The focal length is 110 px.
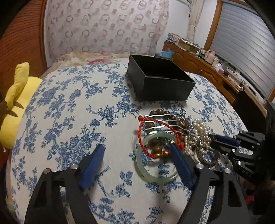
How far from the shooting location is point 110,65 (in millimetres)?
300

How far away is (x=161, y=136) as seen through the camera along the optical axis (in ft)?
0.489

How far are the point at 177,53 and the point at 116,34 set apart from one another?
117.6 centimetres

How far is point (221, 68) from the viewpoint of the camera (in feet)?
3.357

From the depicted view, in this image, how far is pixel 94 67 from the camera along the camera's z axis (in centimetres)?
27.8

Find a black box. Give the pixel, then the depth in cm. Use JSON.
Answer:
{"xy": [160, 81], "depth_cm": 18.0}

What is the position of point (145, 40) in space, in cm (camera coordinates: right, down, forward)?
(16.1, -152.3, 171.3)

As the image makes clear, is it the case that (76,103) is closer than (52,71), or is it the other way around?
(76,103)

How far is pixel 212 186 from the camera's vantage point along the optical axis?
4.51 inches

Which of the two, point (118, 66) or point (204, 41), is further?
point (204, 41)

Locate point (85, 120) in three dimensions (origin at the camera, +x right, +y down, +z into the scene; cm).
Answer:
(-8.4, 0.6, 15.9)

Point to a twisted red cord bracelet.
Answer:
(143, 136)

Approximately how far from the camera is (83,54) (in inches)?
40.21

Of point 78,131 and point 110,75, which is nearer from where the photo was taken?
point 78,131

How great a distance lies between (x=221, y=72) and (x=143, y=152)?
164.9 centimetres

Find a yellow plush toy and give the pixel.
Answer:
(17, 96)

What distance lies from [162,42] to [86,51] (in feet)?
5.221

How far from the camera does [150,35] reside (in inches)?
63.74

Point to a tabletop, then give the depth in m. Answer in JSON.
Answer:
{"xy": [69, 107], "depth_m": 0.169}

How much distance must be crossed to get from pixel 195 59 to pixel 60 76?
171.5 cm

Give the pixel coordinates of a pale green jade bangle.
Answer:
(155,159)

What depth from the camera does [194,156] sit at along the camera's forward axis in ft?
0.498
